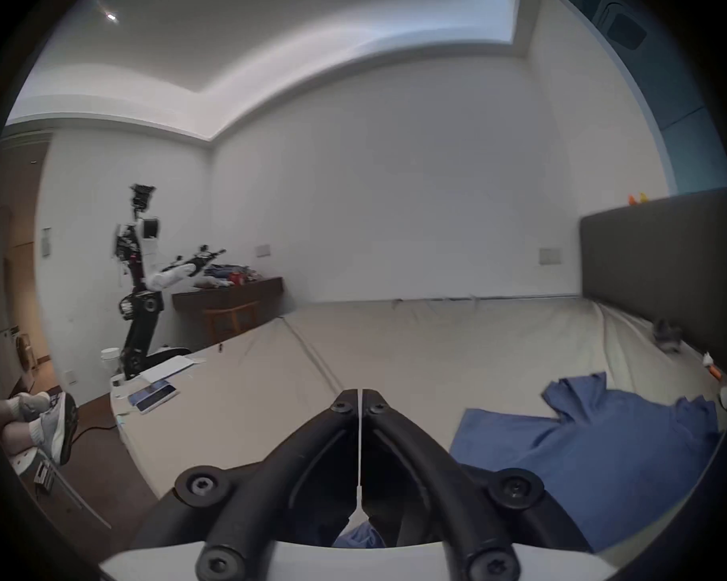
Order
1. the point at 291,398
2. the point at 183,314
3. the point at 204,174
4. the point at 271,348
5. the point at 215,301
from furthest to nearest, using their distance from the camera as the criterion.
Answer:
the point at 204,174, the point at 183,314, the point at 215,301, the point at 271,348, the point at 291,398

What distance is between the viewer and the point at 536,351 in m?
0.56

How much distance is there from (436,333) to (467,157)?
1.15 meters

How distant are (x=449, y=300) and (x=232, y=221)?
6.807 ft

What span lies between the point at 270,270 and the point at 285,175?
82.0 centimetres

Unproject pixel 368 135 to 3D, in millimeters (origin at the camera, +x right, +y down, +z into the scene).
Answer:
(38, -1114, 1383)

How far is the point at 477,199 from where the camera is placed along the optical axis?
4.044ft

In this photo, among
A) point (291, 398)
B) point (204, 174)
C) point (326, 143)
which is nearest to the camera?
point (291, 398)

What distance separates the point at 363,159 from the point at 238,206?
4.253 feet

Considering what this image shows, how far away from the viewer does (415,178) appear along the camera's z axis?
1.34 m

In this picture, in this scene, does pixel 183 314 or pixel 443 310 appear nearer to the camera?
pixel 443 310

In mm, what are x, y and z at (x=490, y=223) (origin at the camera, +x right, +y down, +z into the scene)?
(790, -421, 1232)

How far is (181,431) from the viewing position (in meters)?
0.33

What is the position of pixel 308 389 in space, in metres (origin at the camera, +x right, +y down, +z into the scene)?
(-0.142, 0.256, 0.537)

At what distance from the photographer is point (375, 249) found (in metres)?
1.52

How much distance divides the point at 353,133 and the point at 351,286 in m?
1.15

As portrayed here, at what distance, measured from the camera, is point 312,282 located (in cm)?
173.4

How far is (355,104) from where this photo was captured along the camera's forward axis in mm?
1361

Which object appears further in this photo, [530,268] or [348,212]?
[348,212]

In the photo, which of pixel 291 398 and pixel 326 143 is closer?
pixel 291 398

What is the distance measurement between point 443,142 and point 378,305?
1.17 metres

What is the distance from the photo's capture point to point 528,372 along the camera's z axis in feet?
1.51

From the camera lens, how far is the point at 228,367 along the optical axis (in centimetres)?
67.9
